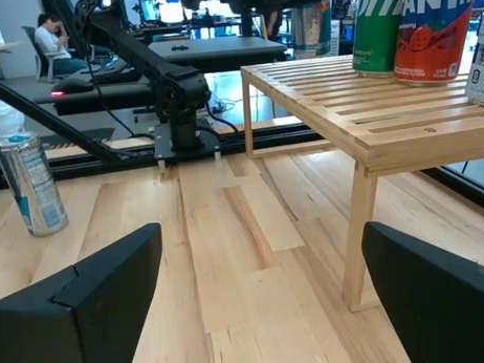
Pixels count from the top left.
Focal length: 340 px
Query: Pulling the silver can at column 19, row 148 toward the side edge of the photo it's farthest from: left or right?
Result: Right
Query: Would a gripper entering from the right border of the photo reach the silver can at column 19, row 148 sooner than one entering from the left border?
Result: No
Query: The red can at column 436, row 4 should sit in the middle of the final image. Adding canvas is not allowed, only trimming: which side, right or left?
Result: Left
